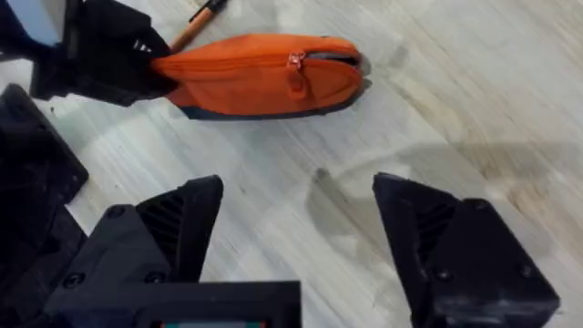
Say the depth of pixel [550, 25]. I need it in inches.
About 12.4 in from the camera.
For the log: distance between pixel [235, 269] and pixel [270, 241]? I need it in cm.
Looks like 6.2 cm.
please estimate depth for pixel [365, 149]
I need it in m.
0.371 m, roughly.
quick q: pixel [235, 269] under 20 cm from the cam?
no
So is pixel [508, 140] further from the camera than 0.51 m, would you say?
no
